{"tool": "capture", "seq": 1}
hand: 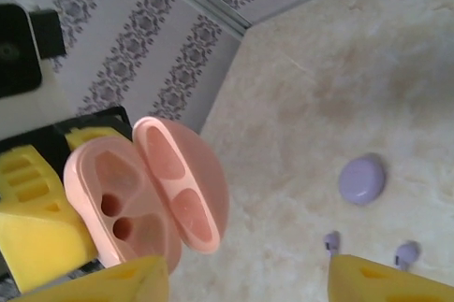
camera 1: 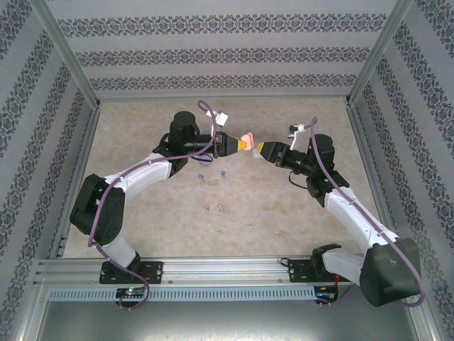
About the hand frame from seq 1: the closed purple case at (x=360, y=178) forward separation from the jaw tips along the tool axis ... 24 cm
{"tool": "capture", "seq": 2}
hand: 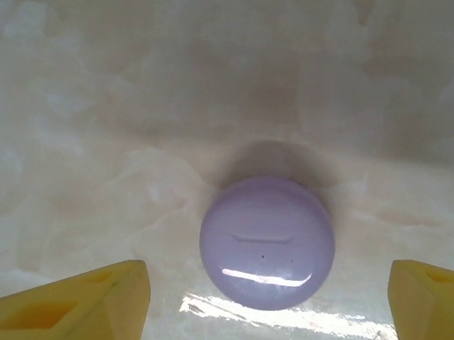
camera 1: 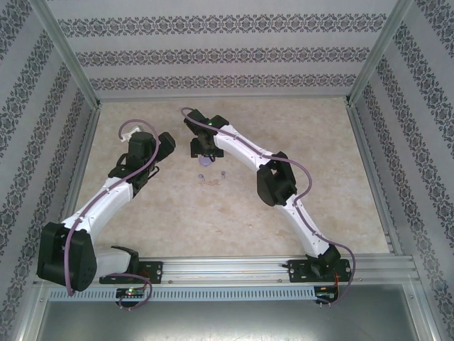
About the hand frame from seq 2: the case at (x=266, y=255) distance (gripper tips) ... 3 cm
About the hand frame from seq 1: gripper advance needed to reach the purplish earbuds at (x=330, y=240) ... 22 cm
